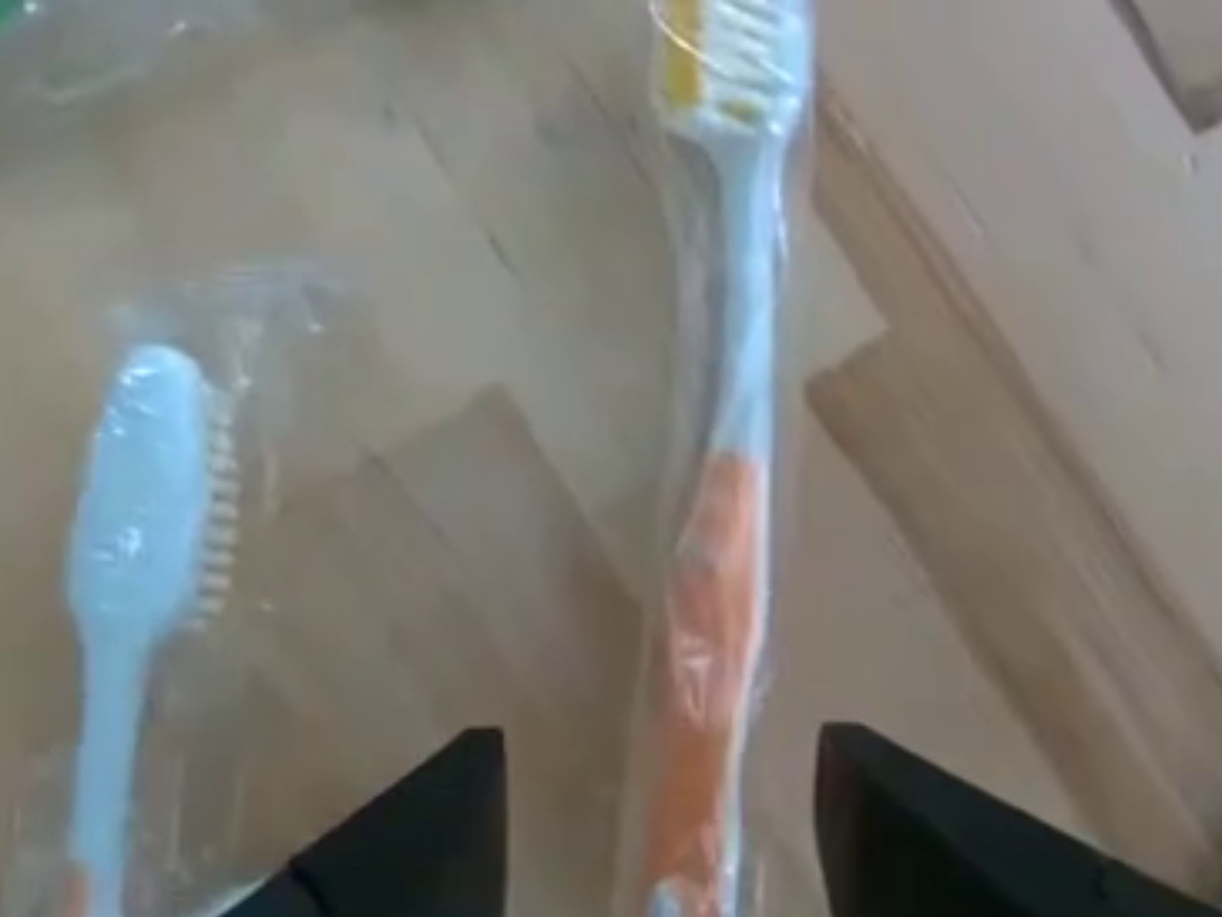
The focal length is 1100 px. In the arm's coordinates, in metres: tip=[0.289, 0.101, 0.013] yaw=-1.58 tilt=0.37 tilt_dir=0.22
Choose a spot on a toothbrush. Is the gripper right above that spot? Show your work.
Toothbrush: pixel (733, 48)
Going straight down, the gripper lands at: (688, 759)
Gap right in the image ~ 0.004 m
Gap up in the image ~ 0.080 m
Image right, in the arm's axes = (cos(yaw), sin(yaw)) = (cos(-1.58), sin(-1.58)) = (-0.009, -1.000)
Image up, in the arm's axes = (-sin(yaw), cos(yaw)) = (1.000, -0.009)
Move = gap right * image right + gap up * image up = 0.004 * (-0.009, -1.000) + 0.080 * (1.000, -0.009) = (0.080, -0.005) m
New position = tip + move = (0.289, 0.101) + (0.080, -0.005) = (0.369, 0.096) m
Length of the move = sqrt(0.080**2 + (-0.005)**2) = 0.080 m
Lined up (within 0.02 m)? 0.080 >= 0.02, so no
